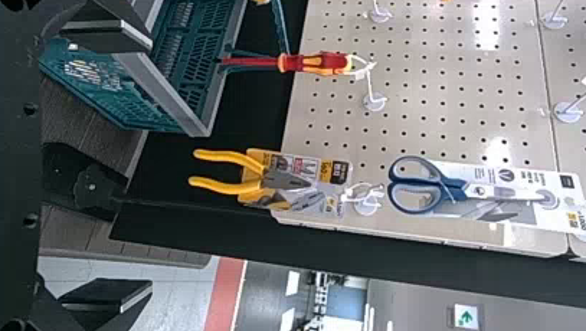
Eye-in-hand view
**At what distance from the camera does point (572, 156) appear? Answer in a sentence.**
I'd say 0.428 meters.

**Which is closer to the camera if you compare point (494, 294) and point (74, 114)? Answer in a sentence.**
Point (494, 294) is nearer.

**does point (439, 258) sit further than 0.3 meters away from the lens**
Yes

**Depth reading at point (392, 256)? Tell me briefly.**
0.448 meters, roughly.

**Is point (290, 140) at less than 0.29 meters from the camera?**
No

**Range to point (213, 89)? Answer in a sentence.**
It's about 0.521 meters away.

